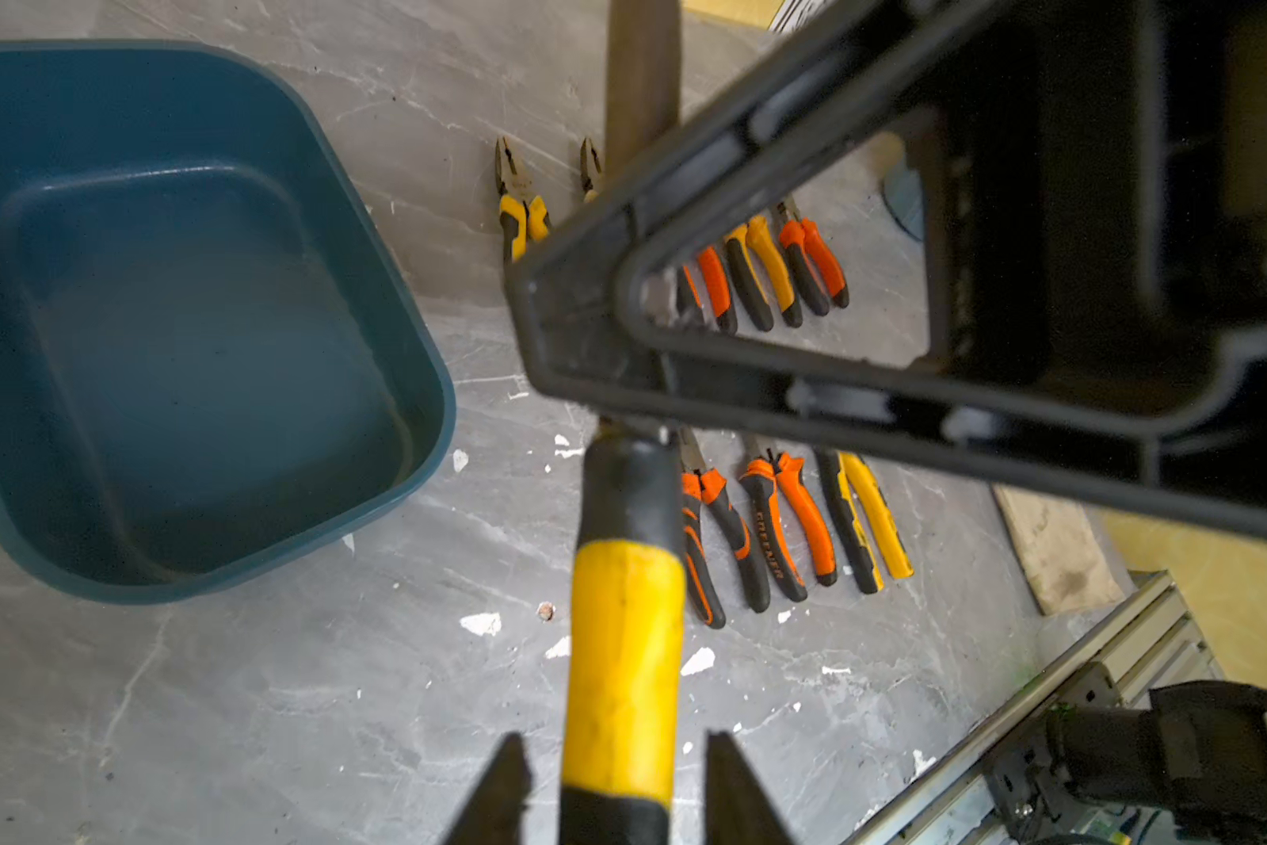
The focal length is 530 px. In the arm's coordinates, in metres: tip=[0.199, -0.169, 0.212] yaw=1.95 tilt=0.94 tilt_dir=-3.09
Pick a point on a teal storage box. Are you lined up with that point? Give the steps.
Teal storage box: pixel (363, 270)
Where the gripper would land, going straight down: (443, 722)
Gap right in the picture: about -0.073 m
Gap up in the picture: about 0.210 m
Picture right, in the arm's axes = (cos(yaw), sin(yaw)) = (cos(1.95), sin(1.95)) = (-0.370, 0.929)
Picture up, in the arm's axes = (-sin(yaw), cos(yaw)) = (-0.929, -0.370)
Move = gap right * picture right + gap up * picture up = -0.073 * (-0.370, 0.929) + 0.210 * (-0.929, -0.370) = (-0.168, -0.146) m
Target = tip + move = (0.199, -0.169) + (-0.168, -0.146) = (0.031, -0.315) m
Distance to move = sqrt((-0.168)^2 + (-0.146)^2) = 0.223 m
Lined up (within 0.02 m)? 0.223 >= 0.02, so no
